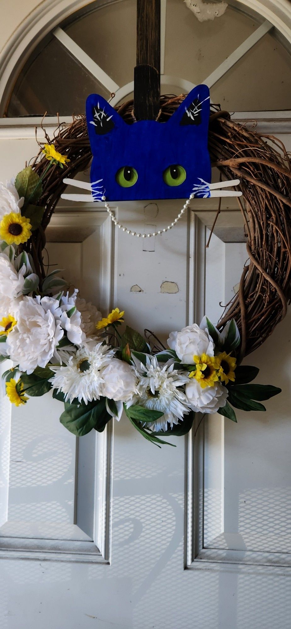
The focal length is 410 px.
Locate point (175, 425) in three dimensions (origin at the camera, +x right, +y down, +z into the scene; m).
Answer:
(0.06, 0.21, 0.76)

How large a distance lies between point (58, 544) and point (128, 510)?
0.17 meters

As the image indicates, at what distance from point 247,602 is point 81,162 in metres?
0.95

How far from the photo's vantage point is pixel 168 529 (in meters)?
0.85

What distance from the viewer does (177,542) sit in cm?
84

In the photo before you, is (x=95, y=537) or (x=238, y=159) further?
(x=95, y=537)

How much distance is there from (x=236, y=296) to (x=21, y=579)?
755 millimetres

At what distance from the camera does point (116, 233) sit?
0.89m

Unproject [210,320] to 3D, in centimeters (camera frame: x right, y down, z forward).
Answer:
(14, 1, 87)

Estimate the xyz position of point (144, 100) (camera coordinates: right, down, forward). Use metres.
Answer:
(0.00, -0.40, 0.76)

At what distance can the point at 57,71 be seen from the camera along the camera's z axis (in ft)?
3.19

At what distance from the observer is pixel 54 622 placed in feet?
2.83

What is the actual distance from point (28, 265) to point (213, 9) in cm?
74

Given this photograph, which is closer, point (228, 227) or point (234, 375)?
point (234, 375)

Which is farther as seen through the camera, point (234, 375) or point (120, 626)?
point (120, 626)

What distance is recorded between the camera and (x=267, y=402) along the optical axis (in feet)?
2.78

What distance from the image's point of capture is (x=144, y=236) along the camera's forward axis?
0.83m

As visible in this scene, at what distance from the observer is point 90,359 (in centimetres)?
73

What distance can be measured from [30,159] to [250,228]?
1.72ft

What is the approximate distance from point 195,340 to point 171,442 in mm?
262

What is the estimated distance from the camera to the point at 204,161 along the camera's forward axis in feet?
2.44
